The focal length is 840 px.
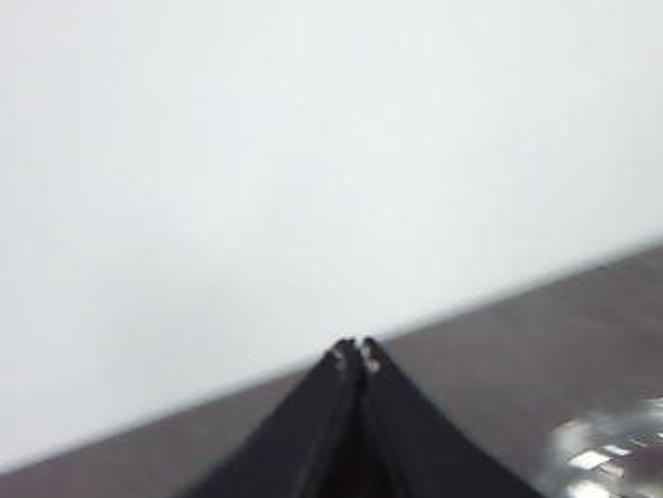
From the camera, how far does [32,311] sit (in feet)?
2.611

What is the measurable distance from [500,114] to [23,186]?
1.571 ft

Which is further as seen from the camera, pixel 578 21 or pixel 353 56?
pixel 578 21

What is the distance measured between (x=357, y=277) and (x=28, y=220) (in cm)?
34.0

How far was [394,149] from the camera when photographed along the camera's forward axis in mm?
862

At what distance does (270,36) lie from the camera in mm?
768

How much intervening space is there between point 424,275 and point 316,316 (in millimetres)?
132

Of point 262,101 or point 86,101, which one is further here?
point 262,101

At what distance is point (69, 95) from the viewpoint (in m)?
0.733

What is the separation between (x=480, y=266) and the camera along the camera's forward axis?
970mm

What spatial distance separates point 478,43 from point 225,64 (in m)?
0.259

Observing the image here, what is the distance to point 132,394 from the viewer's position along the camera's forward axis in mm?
866

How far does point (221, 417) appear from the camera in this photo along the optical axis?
0.857 metres

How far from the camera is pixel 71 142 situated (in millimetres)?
749

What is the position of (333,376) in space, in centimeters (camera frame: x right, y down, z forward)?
(0.0, 1.7, 11.7)

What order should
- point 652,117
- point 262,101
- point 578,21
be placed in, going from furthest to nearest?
point 652,117 → point 578,21 → point 262,101

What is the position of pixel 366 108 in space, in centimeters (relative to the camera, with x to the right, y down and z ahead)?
(3.5, -14.0, 83.1)

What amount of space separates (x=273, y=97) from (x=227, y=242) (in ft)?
0.499

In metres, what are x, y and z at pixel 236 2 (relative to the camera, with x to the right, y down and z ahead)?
(-0.085, -0.221, 0.746)

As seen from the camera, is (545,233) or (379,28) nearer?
(379,28)

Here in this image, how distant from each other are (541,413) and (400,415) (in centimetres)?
70.5

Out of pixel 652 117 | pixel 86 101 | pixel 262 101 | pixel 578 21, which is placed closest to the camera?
pixel 86 101

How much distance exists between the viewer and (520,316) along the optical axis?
2.975 ft
